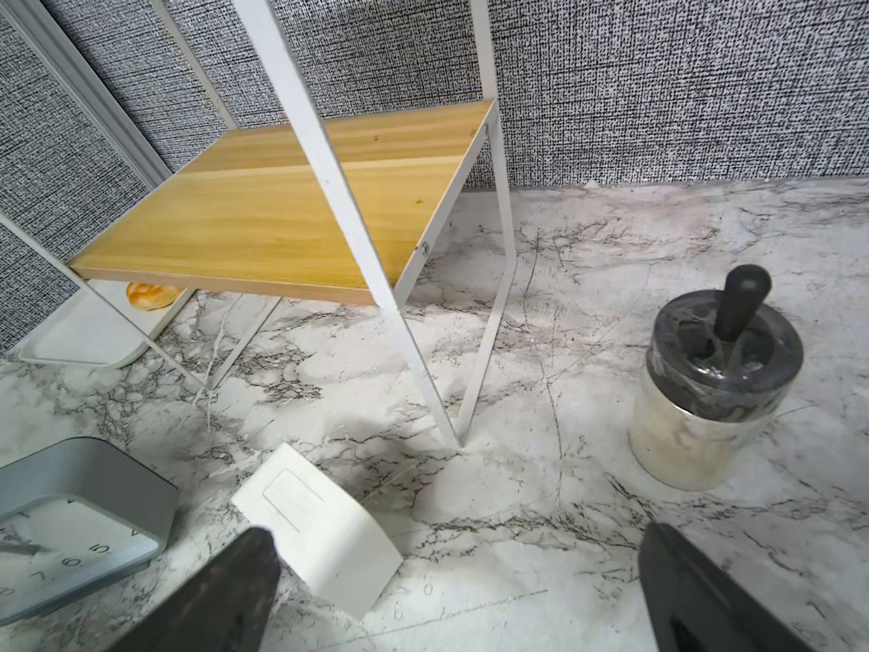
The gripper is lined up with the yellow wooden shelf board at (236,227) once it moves 6.1 inches to the left and 1.2 inches up.
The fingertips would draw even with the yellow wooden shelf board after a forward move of 8.0 inches.
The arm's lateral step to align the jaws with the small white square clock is 11.0 inches to the left.
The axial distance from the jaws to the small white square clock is 4.5 inches.
